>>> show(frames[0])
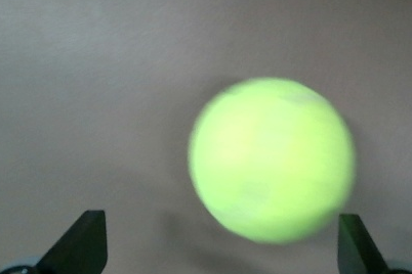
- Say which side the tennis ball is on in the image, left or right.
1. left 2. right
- 2
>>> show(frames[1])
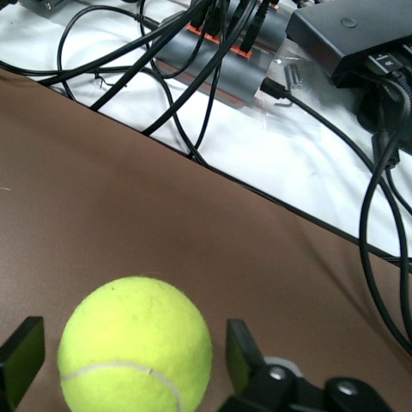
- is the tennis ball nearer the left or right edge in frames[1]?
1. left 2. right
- 1
